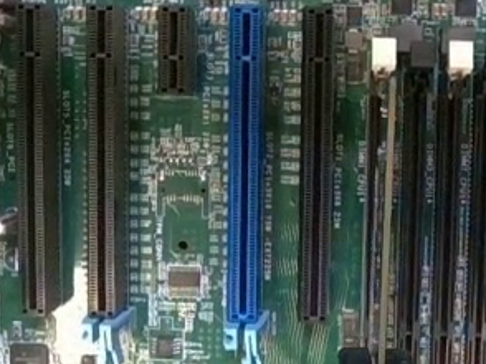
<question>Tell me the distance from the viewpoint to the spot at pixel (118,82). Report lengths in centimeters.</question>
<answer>19.2</answer>
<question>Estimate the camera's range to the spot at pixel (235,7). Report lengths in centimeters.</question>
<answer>18.0</answer>
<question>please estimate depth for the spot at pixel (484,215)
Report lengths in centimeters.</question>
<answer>18.3</answer>
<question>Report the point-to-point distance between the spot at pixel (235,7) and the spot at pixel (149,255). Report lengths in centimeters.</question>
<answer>7.8</answer>
